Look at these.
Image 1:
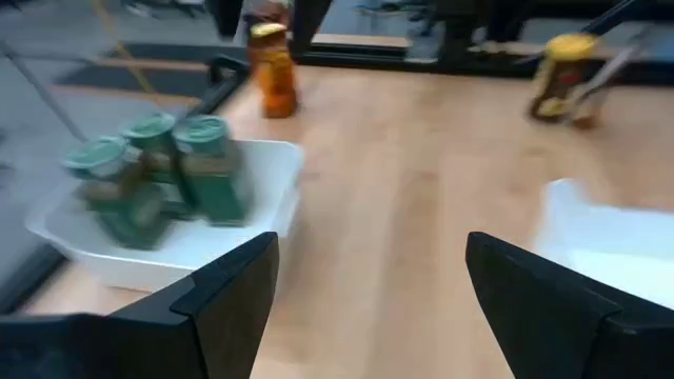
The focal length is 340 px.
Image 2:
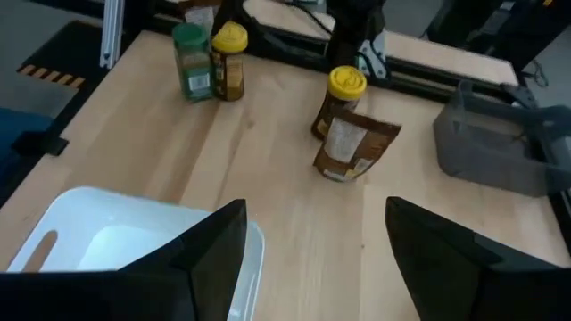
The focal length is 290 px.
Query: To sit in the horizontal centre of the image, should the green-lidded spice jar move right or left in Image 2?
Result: Right.
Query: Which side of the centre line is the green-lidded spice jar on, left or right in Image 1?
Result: Left.
